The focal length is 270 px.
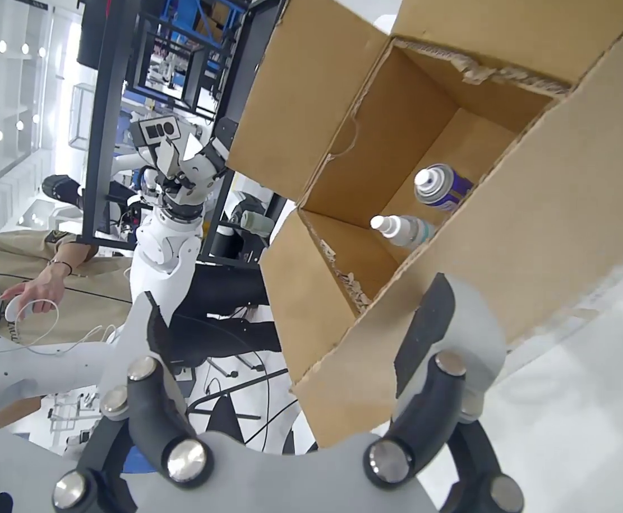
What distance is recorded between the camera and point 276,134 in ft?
1.173

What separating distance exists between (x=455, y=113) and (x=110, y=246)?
84.4cm

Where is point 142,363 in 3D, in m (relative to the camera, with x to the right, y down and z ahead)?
(-0.049, 0.031, 0.074)

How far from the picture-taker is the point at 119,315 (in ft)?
2.613

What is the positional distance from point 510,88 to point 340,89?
0.183 meters

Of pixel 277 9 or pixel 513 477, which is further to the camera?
pixel 277 9

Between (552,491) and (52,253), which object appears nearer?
(552,491)

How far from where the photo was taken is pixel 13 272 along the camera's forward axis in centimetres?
70.0

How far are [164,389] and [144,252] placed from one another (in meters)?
0.493

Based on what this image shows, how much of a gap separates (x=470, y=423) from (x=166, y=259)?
499 millimetres

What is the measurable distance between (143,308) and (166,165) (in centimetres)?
32.9

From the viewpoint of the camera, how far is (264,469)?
0.180 ft

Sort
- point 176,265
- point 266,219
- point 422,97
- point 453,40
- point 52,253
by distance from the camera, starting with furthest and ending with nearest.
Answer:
point 266,219, point 52,253, point 176,265, point 422,97, point 453,40

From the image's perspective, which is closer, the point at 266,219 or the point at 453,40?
the point at 453,40

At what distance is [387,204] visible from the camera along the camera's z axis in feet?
1.462

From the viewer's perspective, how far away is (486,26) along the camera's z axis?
206mm

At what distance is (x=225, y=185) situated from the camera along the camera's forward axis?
29.86 inches

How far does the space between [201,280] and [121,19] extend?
0.692 meters

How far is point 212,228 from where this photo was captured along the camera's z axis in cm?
81.7

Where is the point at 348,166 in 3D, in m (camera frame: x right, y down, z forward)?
(0.050, -0.125, 0.384)

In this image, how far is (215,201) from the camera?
0.778m

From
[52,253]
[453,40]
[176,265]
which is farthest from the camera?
[52,253]

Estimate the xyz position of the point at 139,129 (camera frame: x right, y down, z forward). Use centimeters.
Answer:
(-24.9, -18.1, 37.4)
